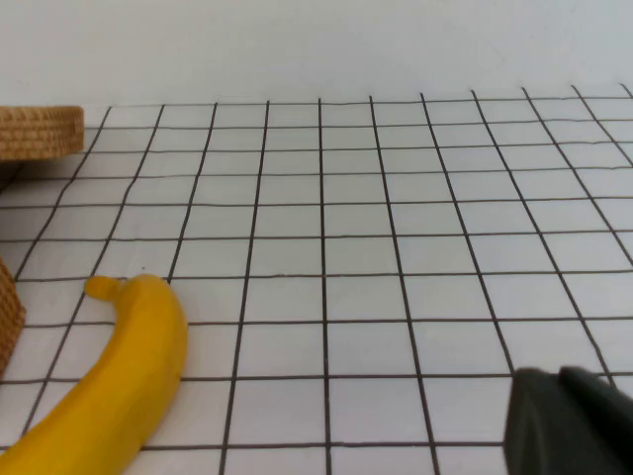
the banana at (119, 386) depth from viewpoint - 28 cm.
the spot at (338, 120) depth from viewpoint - 57 cm.
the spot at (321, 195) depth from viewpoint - 47 cm.
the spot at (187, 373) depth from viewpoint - 33 cm.
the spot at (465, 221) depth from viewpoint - 45 cm.
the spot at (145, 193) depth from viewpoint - 47 cm.
